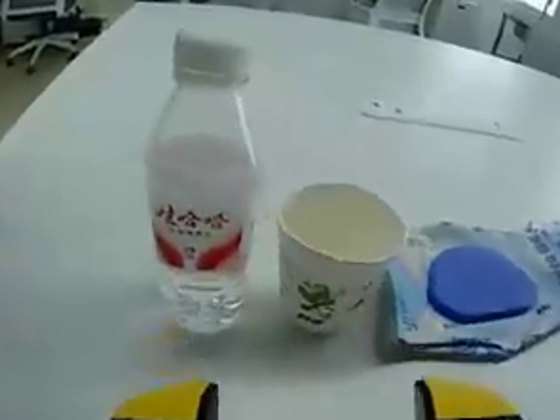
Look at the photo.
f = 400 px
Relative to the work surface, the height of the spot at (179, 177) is 11.8 cm.
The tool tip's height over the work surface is 10.2 cm.
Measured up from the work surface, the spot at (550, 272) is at 1.6 cm.
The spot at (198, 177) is 11.9 cm above the work surface.
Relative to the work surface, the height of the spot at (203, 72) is 16.1 cm.
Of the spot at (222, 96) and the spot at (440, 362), the spot at (440, 362) is lower.
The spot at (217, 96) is 15.1 cm above the work surface.
